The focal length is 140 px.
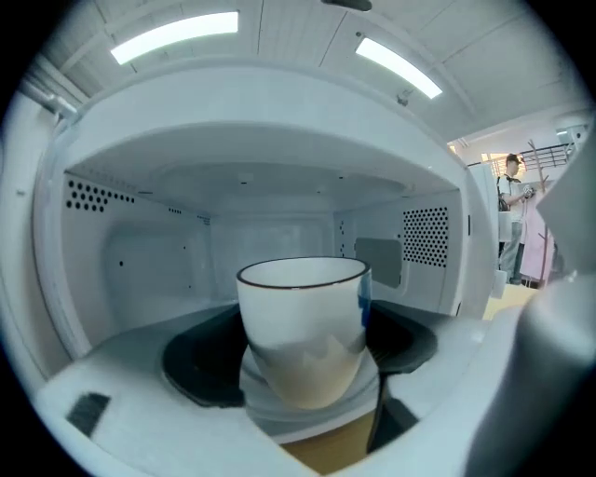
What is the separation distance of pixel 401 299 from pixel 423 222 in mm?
111

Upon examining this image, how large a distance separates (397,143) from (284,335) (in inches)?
4.26

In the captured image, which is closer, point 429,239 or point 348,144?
point 348,144

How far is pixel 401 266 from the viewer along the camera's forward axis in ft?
0.549

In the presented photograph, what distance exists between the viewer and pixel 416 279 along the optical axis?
0.472ft

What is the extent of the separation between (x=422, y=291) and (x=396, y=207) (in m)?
0.114

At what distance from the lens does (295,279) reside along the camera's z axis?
0.343ft

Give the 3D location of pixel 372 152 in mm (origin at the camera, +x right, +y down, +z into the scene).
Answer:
(35, -41, 58)

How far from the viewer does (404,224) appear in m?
0.158

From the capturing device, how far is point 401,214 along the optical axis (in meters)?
0.161

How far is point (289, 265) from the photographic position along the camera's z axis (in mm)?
105

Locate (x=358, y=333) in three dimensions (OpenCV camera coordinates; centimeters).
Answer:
(3.0, 4.9, 6.1)

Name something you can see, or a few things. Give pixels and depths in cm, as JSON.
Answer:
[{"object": "white cup", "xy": [303, 326], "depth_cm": 5.3}]

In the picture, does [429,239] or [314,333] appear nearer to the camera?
[314,333]

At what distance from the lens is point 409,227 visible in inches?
6.08

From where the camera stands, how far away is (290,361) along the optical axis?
5.6 cm

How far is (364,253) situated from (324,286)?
0.726 ft
